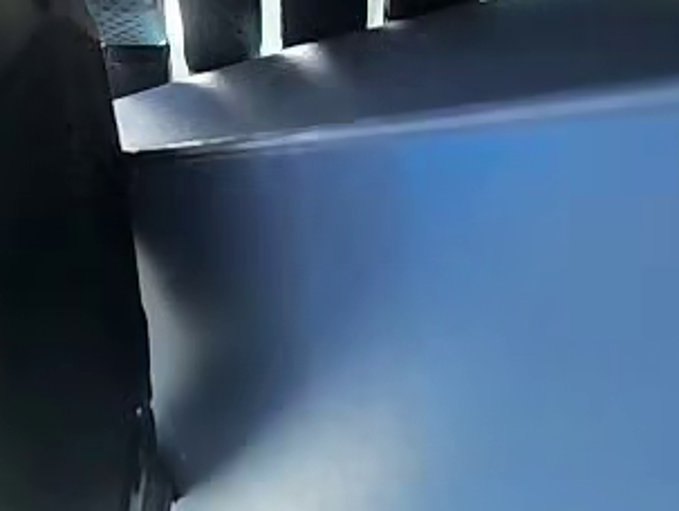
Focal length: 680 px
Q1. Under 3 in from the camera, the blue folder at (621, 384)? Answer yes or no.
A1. yes

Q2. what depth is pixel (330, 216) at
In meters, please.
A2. 0.062 m

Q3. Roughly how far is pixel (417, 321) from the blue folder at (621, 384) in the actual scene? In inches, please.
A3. 0.7 in

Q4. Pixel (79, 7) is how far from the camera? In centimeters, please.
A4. 5.8 cm

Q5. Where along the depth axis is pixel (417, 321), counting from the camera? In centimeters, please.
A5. 6.3 cm

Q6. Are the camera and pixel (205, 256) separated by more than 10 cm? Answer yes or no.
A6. no

